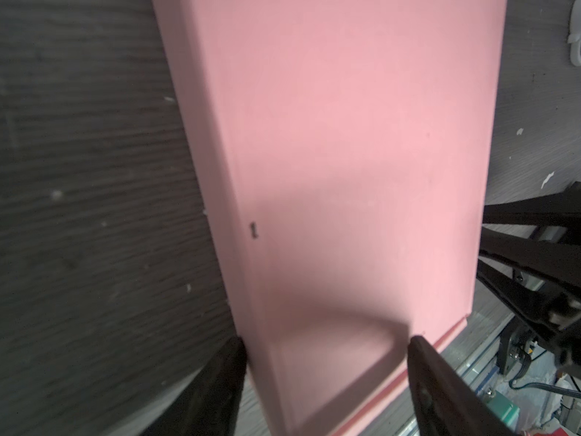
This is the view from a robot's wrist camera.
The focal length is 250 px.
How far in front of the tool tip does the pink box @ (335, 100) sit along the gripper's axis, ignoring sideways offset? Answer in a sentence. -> For the fingertips to be even with the pink box @ (335, 100), the arm must advance 0.9 cm.
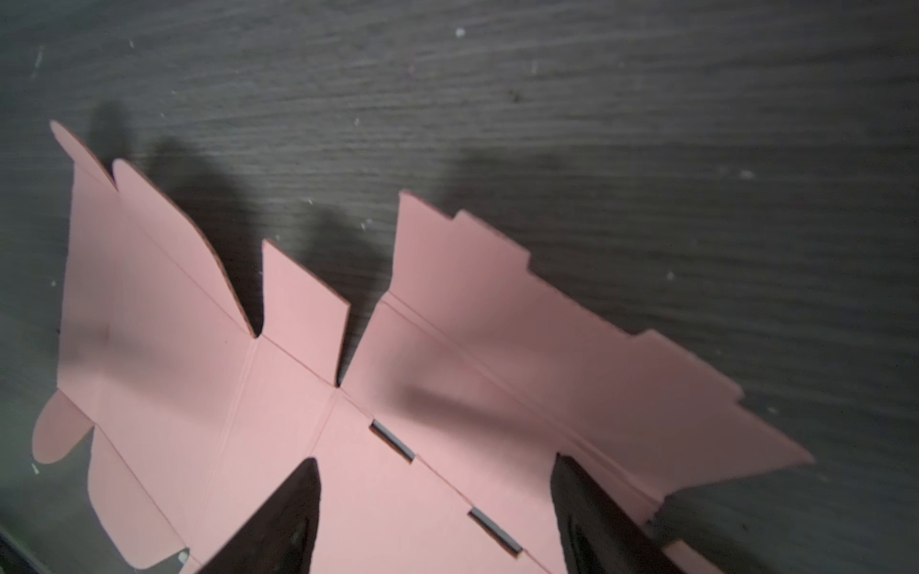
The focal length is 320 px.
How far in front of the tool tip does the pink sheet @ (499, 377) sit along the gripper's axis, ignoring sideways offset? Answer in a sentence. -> For the fingertips to be even with the pink sheet @ (499, 377), the arm must advance 1.6 cm.
